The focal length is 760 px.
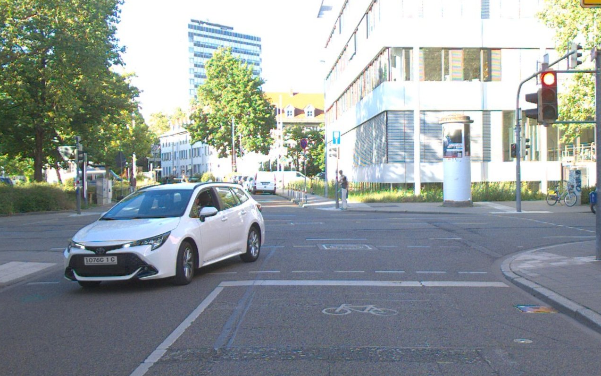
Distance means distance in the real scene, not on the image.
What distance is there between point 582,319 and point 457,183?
2755 centimetres

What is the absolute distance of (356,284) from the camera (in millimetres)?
11000

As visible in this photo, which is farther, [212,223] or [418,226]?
[418,226]

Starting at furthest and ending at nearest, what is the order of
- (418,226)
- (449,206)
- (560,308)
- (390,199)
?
(390,199), (449,206), (418,226), (560,308)

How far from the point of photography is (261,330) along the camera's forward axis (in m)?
7.81

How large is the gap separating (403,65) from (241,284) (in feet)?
123

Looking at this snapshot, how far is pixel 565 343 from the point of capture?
724 cm

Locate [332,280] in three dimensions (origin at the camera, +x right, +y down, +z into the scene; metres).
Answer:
(0.48, 1.32, 11.36)

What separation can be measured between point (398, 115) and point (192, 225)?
36.1 m

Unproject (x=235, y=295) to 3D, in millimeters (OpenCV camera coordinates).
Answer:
(-838, 1342, 10091)

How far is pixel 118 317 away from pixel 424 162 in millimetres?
39187

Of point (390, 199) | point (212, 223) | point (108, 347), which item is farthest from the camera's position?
point (390, 199)

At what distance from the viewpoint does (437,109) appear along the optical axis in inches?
1845

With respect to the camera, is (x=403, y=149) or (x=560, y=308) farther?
(x=403, y=149)

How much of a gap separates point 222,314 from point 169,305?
1.08 meters

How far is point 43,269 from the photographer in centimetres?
1474

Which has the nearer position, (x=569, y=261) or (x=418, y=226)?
(x=569, y=261)

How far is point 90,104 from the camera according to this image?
4598 cm

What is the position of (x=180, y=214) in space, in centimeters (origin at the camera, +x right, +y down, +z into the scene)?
(-183, 39, 1194)

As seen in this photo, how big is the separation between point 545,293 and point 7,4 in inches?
1057

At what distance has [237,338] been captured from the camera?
7.43m

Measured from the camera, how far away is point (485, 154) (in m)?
47.0

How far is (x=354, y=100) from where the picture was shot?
64251mm
